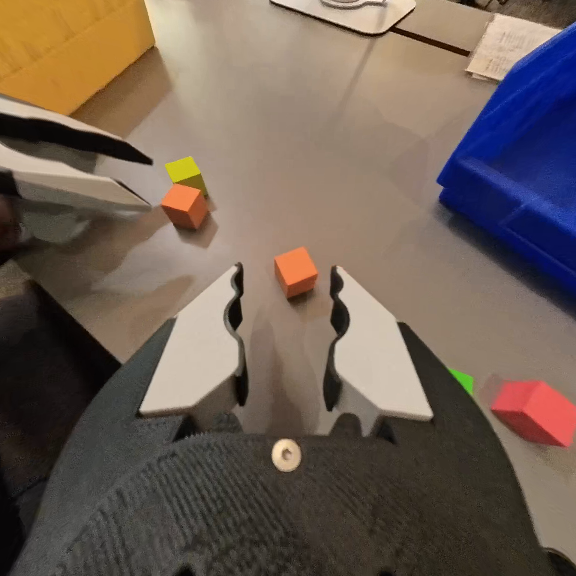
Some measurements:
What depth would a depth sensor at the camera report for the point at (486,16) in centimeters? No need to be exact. Depth: 42 cm.
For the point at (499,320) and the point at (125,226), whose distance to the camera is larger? Probably the point at (125,226).
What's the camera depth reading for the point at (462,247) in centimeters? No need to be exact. I'd say 22 cm.
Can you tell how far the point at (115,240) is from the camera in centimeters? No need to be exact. Looks like 21 cm.
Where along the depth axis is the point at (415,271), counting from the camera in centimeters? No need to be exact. Around 21 cm.
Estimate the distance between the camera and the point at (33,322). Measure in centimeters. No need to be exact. 24 cm from the camera.
